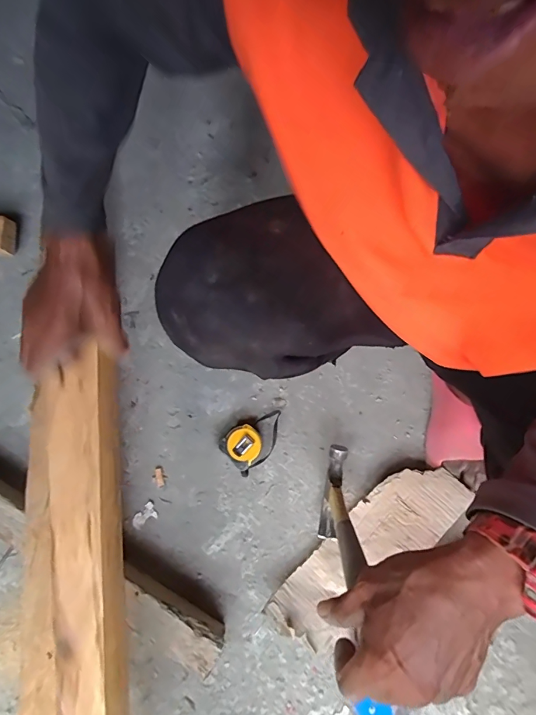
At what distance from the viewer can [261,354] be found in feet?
1.048

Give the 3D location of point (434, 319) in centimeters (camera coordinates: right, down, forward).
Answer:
(15.5, -3.6, 37.1)

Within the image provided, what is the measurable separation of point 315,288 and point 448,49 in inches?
9.02

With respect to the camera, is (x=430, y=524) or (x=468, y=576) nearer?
(x=468, y=576)

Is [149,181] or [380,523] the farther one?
[149,181]

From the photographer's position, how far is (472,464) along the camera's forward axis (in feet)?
1.989

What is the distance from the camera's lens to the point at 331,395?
0.674 meters

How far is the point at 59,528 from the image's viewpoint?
422 mm

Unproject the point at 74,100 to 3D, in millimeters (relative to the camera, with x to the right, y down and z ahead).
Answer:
(-163, -216, 335)

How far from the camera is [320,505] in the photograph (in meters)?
0.619

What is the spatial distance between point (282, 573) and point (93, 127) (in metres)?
0.603

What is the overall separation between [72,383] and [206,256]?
0.211 metres

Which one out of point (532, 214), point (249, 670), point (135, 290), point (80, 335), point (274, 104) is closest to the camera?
point (532, 214)

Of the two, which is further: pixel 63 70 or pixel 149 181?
pixel 149 181

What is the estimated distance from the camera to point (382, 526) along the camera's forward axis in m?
0.601

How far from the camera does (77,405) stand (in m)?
0.400

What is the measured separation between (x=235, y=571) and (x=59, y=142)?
58.0 cm

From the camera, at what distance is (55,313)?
1.226 feet

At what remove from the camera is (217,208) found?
770 mm

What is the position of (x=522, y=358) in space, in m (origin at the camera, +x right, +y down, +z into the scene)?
(0.210, 0.001, 0.329)

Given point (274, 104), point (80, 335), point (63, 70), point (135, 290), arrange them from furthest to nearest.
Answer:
point (135, 290)
point (80, 335)
point (63, 70)
point (274, 104)

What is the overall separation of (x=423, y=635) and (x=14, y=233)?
2.765 feet

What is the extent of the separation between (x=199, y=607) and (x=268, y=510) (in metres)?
0.166
